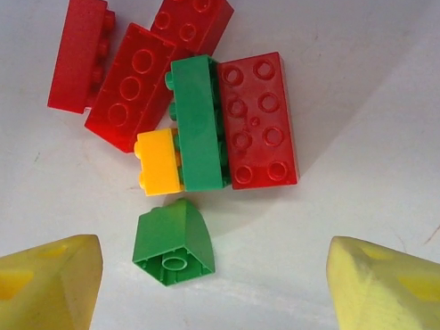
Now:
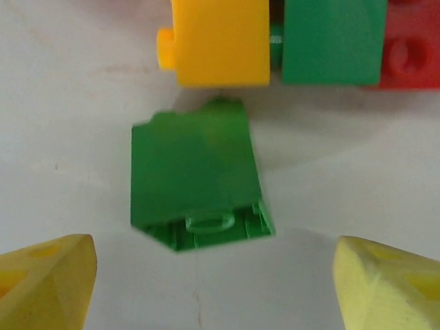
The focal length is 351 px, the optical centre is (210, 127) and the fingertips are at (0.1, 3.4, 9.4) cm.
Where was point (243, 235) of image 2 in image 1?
[198, 273]
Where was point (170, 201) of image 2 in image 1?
[149, 249]
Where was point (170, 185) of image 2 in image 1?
[150, 241]
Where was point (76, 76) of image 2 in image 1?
[117, 192]
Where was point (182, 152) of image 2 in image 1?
[155, 226]
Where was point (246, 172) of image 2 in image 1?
[181, 232]
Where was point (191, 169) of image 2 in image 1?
[158, 233]
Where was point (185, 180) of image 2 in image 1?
[156, 238]
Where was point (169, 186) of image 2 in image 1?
[149, 242]
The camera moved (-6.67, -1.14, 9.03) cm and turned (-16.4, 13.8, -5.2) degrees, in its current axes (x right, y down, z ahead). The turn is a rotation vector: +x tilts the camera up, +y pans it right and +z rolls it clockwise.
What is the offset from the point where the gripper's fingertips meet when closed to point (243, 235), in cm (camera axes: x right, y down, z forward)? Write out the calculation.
Match in image 1: (198, 273)
Lens distortion: small
With the camera's turn undone = (198, 273) rotated by (16.4, -13.8, 5.2) degrees = (106, 163)
Disparity in x = 106 − 243 = -137 px
Pixels from centre = 106 − 210 = -104 px
Depth = (focal length × move right − pixels from centre × move ahead) / disparity = (351 × (-6.67) − (-104) × 9.03) / (-137) = (-2341.17 − (-939.12)) / (-137) = -1402.05 / (-137) = 10.2 cm
Right of the camera = (x − centre x) × depth / focal length = (243 − 210) × 10.2 / 351 = 1.0 cm
Down from the camera = (y − centre y) × depth / focal length = (235 − 127) × 10.2 / 351 = 3.1 cm
From the fingertips = (right, down, depth) − fingertips = (1.0, 3.1, 10.2) − (0.1, 3.4, 9.4) = (0.9, -0.3, 0.8) cm
Is that point where the fingertips would close? maybe
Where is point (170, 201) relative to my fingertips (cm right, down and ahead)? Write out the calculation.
Match in image 1: (149, 249)
Lens distortion: small
With the camera's turn undone = (149, 249) rotated by (16.4, -13.8, 5.2) degrees = (55, 139)
Disparity in x = 55 − 170 = -115 px
Pixels from centre = 55 − 210 = -155 px
Depth = (focal length × move right − pixels from centre × move ahead) / disparity = (351 × (-6.67) − (-155) × 9.03) / (-115) = (-2341.17 − (-1399.65)) / (-115) = -941.52 / (-115) = 8.2 cm
Right of the camera = (x − centre x) × depth / focal length = (170 − 210) × 8.2 / 351 = -0.9 cm
Down from the camera = (y − centre y) × depth / focal length = (201 − 127) × 8.2 / 351 = 1.7 cm
From the fingertips = (right, down, depth) − fingertips = (-0.9, 1.7, 8.2) − (0.1, 3.4, 9.4) = (-1.0, -1.7, -1.2) cm
Is that point where the fingertips would close? no
